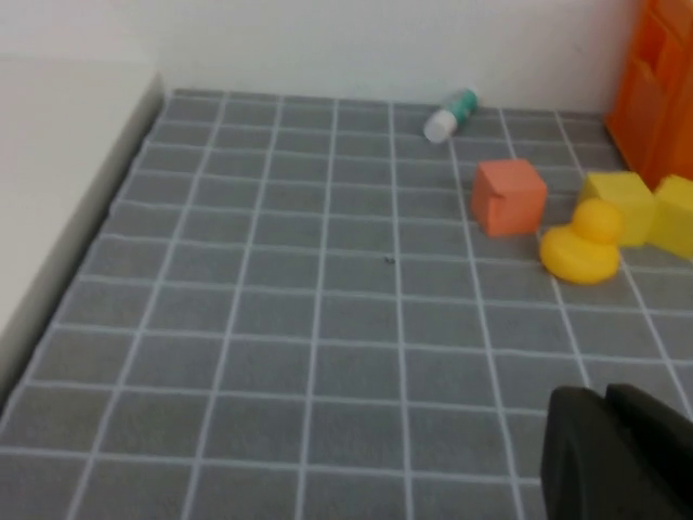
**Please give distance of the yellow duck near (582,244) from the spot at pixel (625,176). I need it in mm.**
Around 81 mm.

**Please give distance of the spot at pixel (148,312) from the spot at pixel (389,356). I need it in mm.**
Around 149 mm.

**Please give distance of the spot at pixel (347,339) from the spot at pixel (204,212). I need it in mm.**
Around 166 mm.

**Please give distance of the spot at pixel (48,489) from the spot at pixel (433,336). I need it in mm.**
Around 219 mm.

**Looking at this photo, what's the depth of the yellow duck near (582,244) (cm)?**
42.5 cm, roughly.

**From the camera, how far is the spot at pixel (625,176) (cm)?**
Around 46.8 cm.

